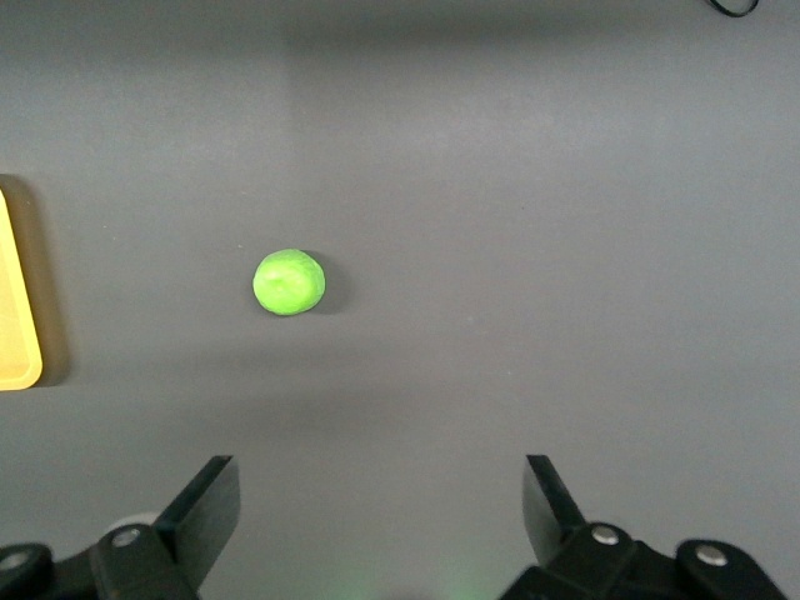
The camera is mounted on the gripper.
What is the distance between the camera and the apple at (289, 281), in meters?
It's 0.521 m away.

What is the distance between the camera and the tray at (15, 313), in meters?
It's 0.595 m away.

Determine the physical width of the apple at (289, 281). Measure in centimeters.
Close to 8.0 cm.

